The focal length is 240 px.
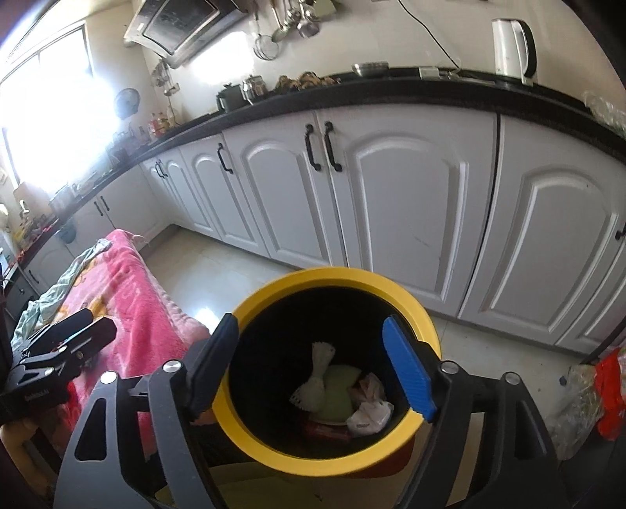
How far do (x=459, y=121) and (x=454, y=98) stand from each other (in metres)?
0.05

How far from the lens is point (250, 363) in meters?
0.32

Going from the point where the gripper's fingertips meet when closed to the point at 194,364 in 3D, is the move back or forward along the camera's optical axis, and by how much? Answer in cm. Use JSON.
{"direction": "back", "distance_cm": 5.2}

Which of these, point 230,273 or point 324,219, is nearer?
point 324,219

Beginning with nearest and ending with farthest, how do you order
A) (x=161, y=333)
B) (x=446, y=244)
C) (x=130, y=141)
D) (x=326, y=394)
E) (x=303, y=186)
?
(x=161, y=333)
(x=326, y=394)
(x=446, y=244)
(x=303, y=186)
(x=130, y=141)

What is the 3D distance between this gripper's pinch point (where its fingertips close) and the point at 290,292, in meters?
0.22

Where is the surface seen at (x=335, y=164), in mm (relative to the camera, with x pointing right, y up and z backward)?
(59, 225, -548)

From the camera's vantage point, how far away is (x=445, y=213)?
46.6 centimetres

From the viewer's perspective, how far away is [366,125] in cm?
44.0

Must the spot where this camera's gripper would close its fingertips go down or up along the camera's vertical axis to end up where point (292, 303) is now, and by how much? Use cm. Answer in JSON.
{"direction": "down", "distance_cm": 3.3}

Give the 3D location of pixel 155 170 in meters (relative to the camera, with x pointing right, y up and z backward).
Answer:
(-1.032, 0.578, -1.275)

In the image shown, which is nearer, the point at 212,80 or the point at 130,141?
the point at 212,80

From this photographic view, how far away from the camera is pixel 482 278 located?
0.50 meters

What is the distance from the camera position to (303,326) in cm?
38.8

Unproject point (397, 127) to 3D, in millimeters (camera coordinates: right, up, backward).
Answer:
(172, 258, -403)

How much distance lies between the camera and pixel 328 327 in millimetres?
397

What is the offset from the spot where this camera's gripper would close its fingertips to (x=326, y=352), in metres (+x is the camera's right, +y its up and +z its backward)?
(0.027, -0.134, -0.281)

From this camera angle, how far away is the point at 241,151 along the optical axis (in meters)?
0.72

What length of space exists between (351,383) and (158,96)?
2.65 m

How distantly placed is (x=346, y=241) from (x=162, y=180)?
4.300 feet

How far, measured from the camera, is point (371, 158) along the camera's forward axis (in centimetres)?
49.0

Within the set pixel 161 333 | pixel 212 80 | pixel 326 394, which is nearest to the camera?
pixel 161 333

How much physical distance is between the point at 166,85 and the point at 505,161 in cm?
243.7

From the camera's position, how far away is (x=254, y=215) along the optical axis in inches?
36.68

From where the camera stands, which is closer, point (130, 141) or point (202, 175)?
point (202, 175)

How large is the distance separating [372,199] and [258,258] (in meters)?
0.83

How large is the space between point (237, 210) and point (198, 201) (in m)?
0.36
